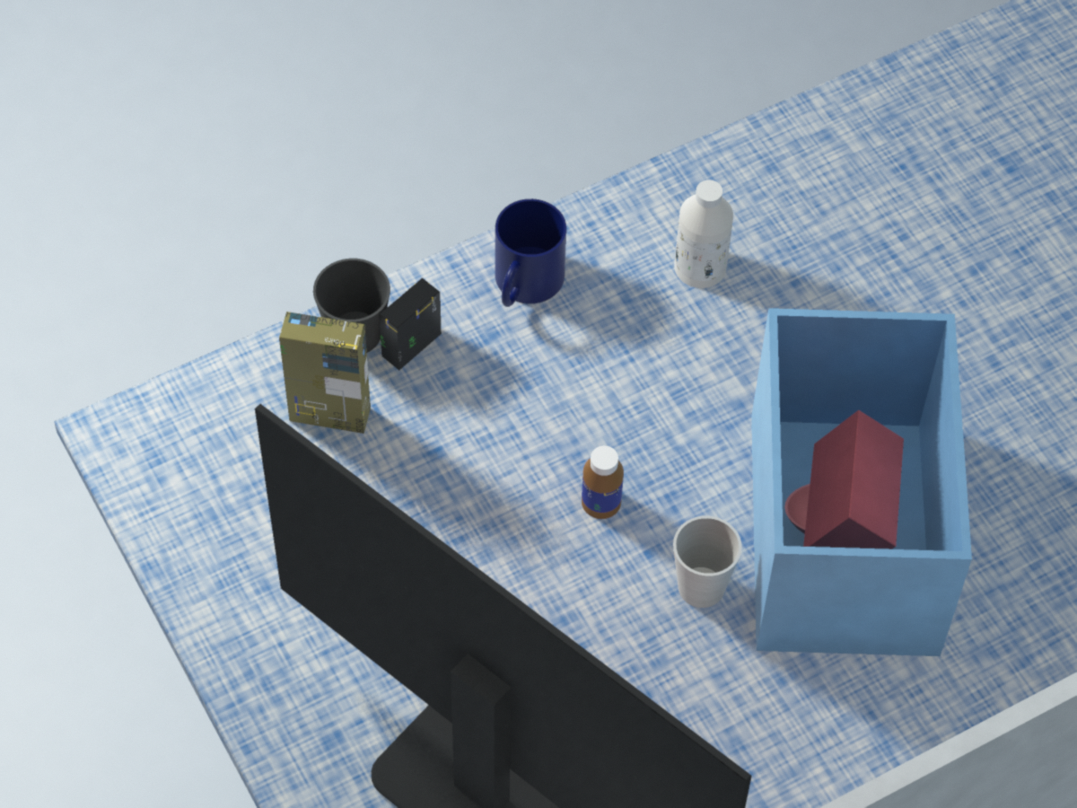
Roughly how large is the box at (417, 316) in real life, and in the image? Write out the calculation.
Actual size ≈ 9.0 cm
Endpoints: (381, 348), (440, 298)
Apparent size = sqrt((440 - 381)^2 + (348 - 298)^2) = 77 px
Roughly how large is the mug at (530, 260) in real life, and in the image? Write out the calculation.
Actual size ≈ 12.3 cm
Endpoints: (530, 198), (530, 303)
Apparent size = 303 - 198 = 105 px
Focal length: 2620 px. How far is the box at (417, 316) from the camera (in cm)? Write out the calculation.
Depth = focal length * actual size / apparent size = 2620 * 9.0 / 77 = 306.2 cm
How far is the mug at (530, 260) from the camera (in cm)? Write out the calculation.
Depth = focal length * actual size / apparent size = 2620 * 12.3 / 105 = 306.9 cm
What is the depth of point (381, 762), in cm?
275.5
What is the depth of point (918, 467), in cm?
296.4
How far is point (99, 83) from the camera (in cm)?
444.7
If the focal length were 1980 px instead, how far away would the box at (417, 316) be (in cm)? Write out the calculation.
Depth = focal length * actual size / apparent size = 1980 * 9.0 / 77 = 231.4 cm
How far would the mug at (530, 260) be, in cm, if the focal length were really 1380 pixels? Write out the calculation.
Depth = focal length * actual size / apparent size = 1380 * 12.3 / 105 = 161.7 cm
